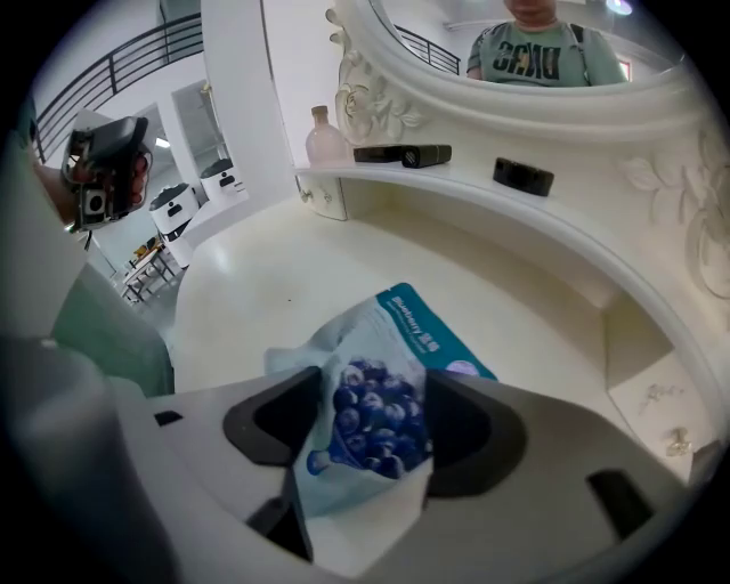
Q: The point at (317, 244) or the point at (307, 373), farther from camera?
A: point at (317, 244)
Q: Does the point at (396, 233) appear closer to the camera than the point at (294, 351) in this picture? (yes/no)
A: No.
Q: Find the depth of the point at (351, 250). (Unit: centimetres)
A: 22.0
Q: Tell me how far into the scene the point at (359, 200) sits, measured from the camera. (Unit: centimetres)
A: 27.4
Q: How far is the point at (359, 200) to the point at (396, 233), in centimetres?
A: 9.7
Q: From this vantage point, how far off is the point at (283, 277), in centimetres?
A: 19.8
